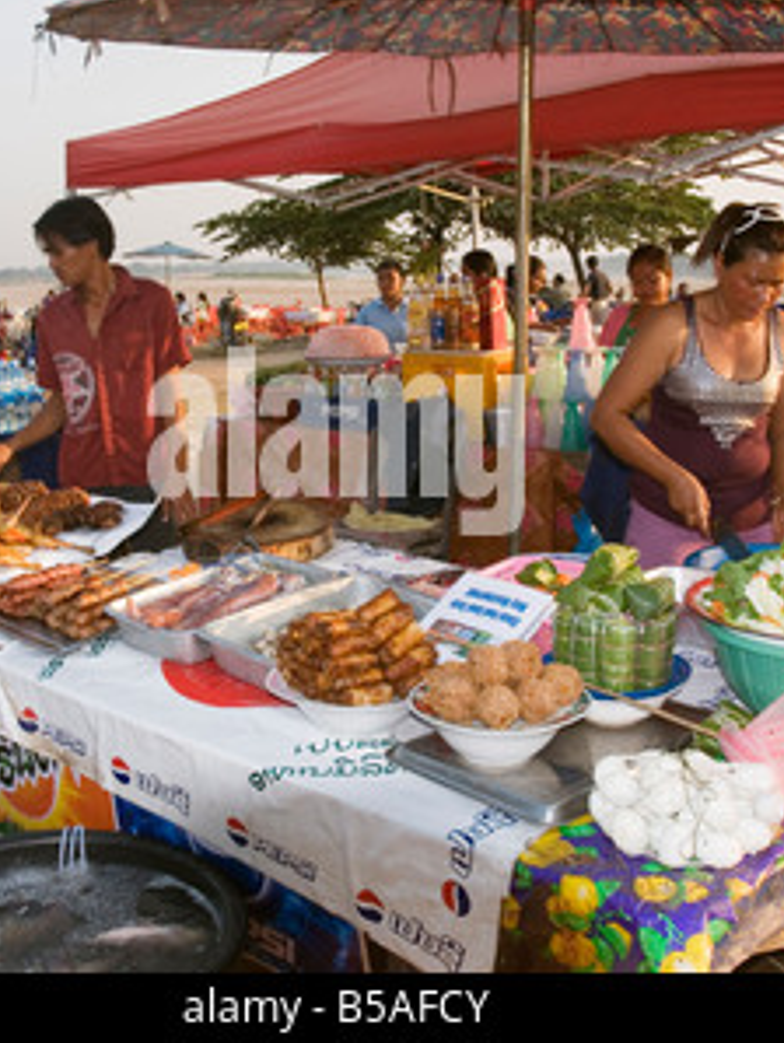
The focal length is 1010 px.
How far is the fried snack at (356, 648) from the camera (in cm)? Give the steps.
Edges: (274, 650), (437, 650)
Physical span ≈ 32.8 cm
Apparent span = 437 - 274 = 163 px
Distance = focal length × physical span / apparent span = 1010 × 32.8 / 163 = 203.2 cm
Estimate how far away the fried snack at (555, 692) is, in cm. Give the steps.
Edges: (518, 692), (584, 692)
Physical span ≈ 11.6 cm
Apparent span = 584 - 518 = 66 px
Distance = focal length × physical span / apparent span = 1010 × 11.6 / 66 = 177.5 cm
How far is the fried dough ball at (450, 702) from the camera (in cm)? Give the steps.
Edges: (423, 700), (477, 699)
Physical span ≈ 9.4 cm
Apparent span = √((477 - 423)² + (700 - 699)²) = 54 px
Distance = focal length × physical span / apparent span = 1010 × 9.4 / 54 = 175.8 cm
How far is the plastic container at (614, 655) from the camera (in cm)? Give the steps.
Edges: (552, 649), (674, 649)
Physical span ≈ 23.9 cm
Apparent span = 674 - 552 = 122 px
Distance = focal length × physical span / apparent span = 1010 × 23.9 / 122 = 197.9 cm
